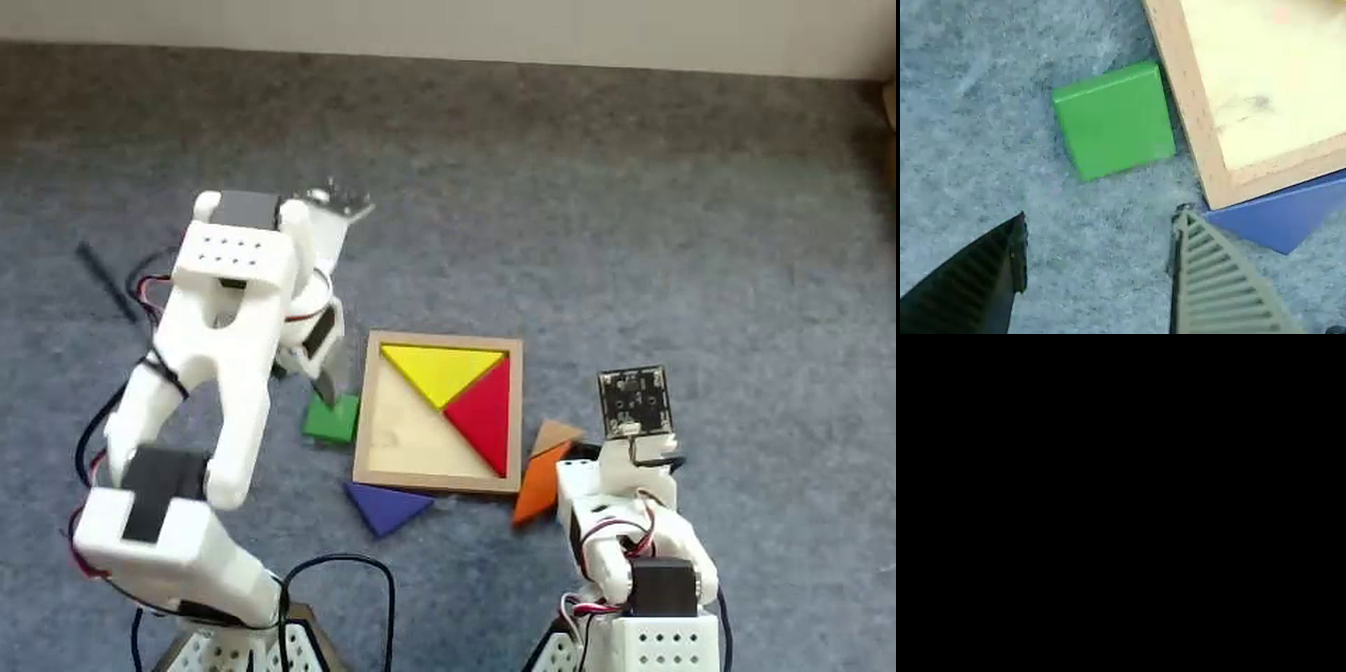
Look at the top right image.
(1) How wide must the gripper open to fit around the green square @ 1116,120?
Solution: 1.4 inches
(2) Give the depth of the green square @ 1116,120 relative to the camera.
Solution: 6.1 inches
